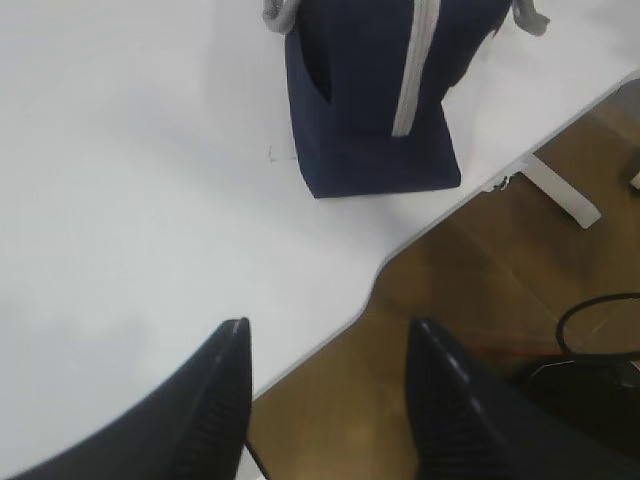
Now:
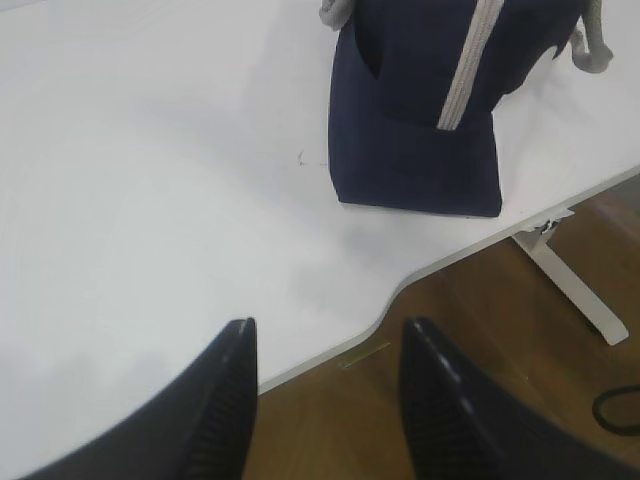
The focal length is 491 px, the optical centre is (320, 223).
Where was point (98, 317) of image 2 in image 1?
[121, 347]
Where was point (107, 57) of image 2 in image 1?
[54, 72]
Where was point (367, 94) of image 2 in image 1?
[322, 111]
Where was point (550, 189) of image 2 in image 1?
[505, 147]
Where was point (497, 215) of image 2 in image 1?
[458, 185]
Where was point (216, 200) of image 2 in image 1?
[199, 213]
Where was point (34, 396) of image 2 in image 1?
[85, 427]
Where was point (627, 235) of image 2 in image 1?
[594, 117]
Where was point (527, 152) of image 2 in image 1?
[481, 111]
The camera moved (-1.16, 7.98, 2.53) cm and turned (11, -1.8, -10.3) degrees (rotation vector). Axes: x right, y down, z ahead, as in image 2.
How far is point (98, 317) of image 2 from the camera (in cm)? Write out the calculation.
In image 1: (121, 347)
Lens distortion: small
With the camera's turn undone = (121, 347) rotated by (-11, 1.8, 10.3) degrees = (98, 411)
Disparity in y = 411 − 317 = 94 px
Pixels from centre = 411 − 223 = 188 px
Depth = (focal length × move down − pixels from centre × move ahead) ÷ disparity = (491 × 7.98 − 188 × 2.53) ÷ 94 = (3918.18 − 475.64) ÷ 94 = 3442.54 ÷ 94 = 36.6 cm
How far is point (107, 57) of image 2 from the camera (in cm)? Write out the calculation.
In image 1: (54, 72)
Lens distortion: small
With the camera's turn undone = (54, 72) rotated by (-11, 1.8, 10.3) degrees = (106, 131)
Disparity in y = 131 − 57 = 74 px
Pixels from centre = 131 − 223 = -92 px
Depth = (focal length × move down − pixels from centre × move ahead) ÷ disparity = (491 × 7.98 − (-92) × 2.53) ÷ 74 = (3918.18 − (-232.76)) ÷ 74 = 4150.94 ÷ 74 = 56.1 cm
